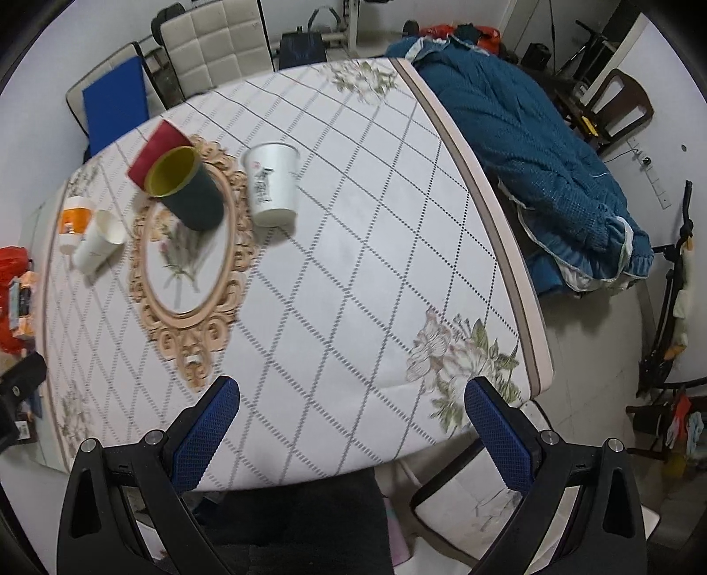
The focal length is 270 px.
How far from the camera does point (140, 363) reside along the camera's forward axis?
0.279m

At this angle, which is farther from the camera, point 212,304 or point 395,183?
point 395,183

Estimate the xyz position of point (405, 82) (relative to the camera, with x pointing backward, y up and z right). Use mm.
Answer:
(-397, 424, 106)

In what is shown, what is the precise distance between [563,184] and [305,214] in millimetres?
944

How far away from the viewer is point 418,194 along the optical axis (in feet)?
1.113

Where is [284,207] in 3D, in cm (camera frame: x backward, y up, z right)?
(-27.7, 10.0, -7.2)

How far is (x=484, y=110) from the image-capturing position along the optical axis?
2.760 ft

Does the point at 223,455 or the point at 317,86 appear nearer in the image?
the point at 223,455

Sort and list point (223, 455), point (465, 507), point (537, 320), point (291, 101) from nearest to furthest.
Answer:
point (223, 455) < point (537, 320) < point (291, 101) < point (465, 507)

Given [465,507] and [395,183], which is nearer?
[395,183]

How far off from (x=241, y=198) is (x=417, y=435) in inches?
14.59

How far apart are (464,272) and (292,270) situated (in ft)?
0.690

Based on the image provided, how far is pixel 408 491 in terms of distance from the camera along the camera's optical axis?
882 millimetres

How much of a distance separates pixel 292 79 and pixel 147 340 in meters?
0.513

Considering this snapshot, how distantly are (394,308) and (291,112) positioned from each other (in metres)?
0.356

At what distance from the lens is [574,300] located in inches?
42.98

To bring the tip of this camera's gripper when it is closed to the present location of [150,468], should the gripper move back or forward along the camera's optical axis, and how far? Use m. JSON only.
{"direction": "back", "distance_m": 0.079}

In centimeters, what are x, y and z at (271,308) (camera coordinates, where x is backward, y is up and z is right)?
(-30.2, -0.9, -9.1)

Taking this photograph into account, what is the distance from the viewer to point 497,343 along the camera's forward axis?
0.992ft

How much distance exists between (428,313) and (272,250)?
19.9cm

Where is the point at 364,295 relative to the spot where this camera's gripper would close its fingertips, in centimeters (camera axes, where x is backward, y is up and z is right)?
(-17.9, 4.2, 1.4)

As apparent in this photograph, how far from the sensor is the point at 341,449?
0.271 meters

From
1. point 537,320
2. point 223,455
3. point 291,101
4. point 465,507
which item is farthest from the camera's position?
point 465,507

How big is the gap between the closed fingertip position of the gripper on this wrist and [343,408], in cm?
17.3

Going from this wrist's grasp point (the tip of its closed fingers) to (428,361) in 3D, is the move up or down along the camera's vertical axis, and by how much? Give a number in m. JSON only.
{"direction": "down", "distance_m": 0.032}

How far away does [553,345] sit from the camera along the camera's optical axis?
1.041 metres

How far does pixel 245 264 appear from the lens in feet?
1.020
